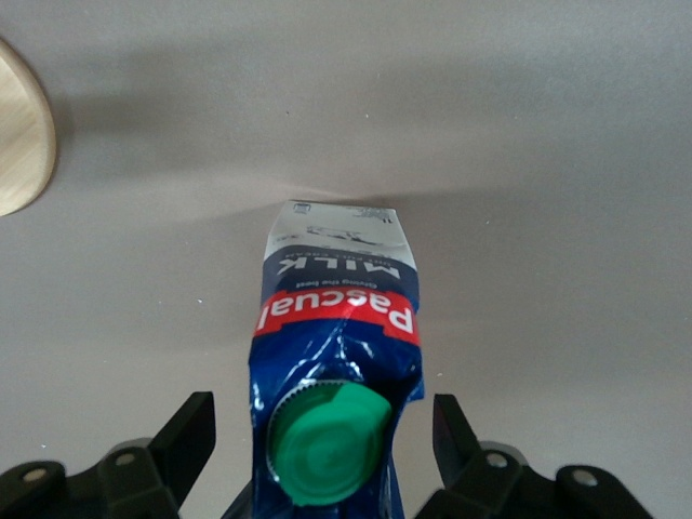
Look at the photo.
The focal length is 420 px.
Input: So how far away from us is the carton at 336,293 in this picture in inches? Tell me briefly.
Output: Somewhere near 5.2 inches.
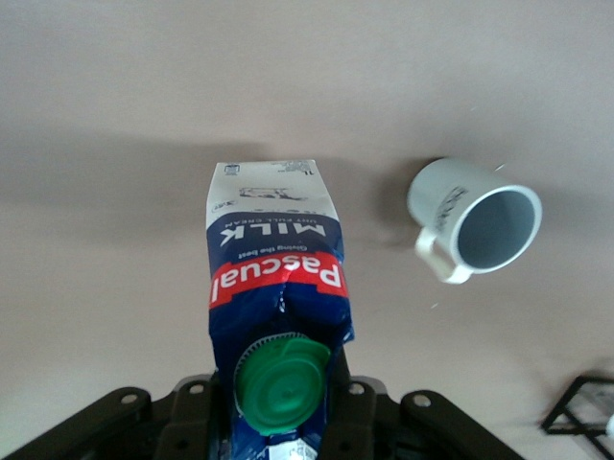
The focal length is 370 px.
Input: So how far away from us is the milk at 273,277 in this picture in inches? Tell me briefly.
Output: Somewhere near 4.9 inches.
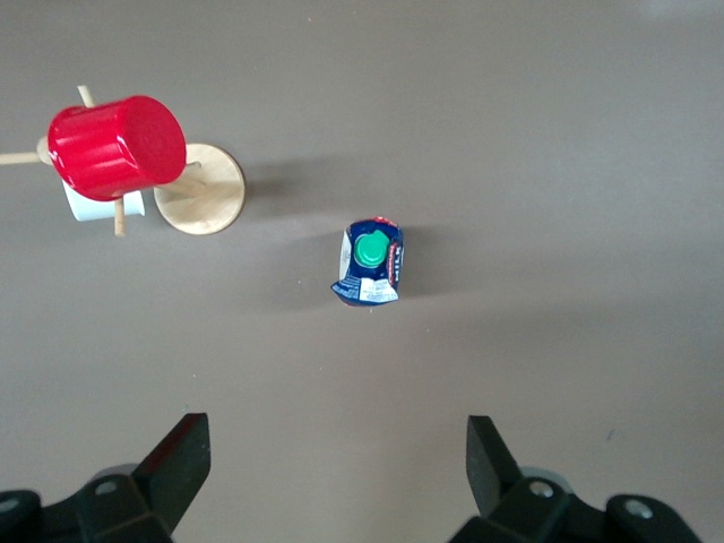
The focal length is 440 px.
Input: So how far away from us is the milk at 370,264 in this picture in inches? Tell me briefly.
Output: Somewhere near 16.7 inches.
